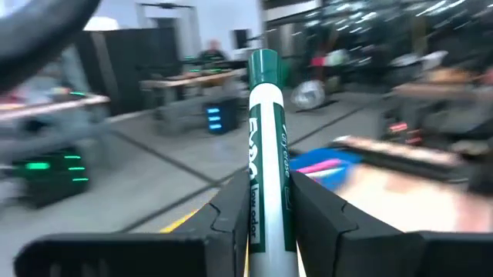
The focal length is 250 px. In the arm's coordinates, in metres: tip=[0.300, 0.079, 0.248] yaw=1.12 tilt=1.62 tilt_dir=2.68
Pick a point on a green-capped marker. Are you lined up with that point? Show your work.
Green-capped marker: at (265, 146)
Going straight down, the gripper lands at: (271, 184)
Gap right in the image ≈ -0.001 m
Gap up in the image ≈ 0.000 m
Image right, in the arm's axes = (cos(yaw), sin(yaw)) = (cos(1.12), sin(1.12)) = (0.436, 0.900)
Image up, in the arm's axes = (-sin(yaw), cos(yaw)) = (-0.900, 0.436)
Move = gap right × image right + gap up × image up = -0.001 × (0.436, 0.900) + 0.000 × (-0.900, 0.436) = (0.000, -0.001) m
New position = tip + move = (0.300, 0.079) + (0.000, -0.001) = (0.300, 0.078) m
Length of the move = √(0.000² + (-0.001)²) = 0.001 m
Lined up (within 0.02 m)? 0.001 < 0.02, so yes
